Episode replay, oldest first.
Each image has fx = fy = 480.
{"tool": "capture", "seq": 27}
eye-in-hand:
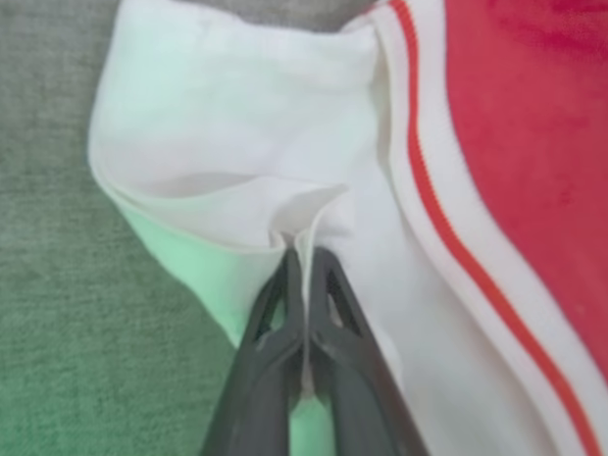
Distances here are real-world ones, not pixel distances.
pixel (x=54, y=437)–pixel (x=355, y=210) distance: 7.3 centimetres.
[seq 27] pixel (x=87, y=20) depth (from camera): 8.4 centimetres.
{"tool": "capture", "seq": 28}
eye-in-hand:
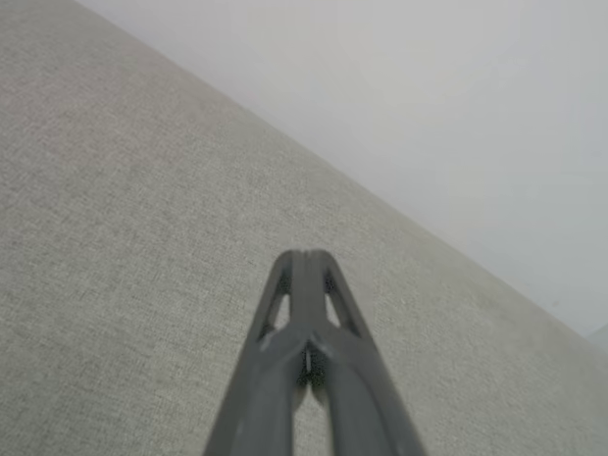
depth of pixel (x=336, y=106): 59.9 centimetres.
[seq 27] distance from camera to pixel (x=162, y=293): 9.2 centimetres.
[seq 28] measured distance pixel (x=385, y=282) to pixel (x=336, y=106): 31.7 centimetres.
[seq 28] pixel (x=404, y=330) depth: 32.0 centimetres.
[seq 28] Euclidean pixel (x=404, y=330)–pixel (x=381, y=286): 3.5 centimetres.
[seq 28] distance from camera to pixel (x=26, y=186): 23.0 centimetres.
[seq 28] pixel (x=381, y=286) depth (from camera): 34.0 centimetres.
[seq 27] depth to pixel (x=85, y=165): 8.6 centimetres.
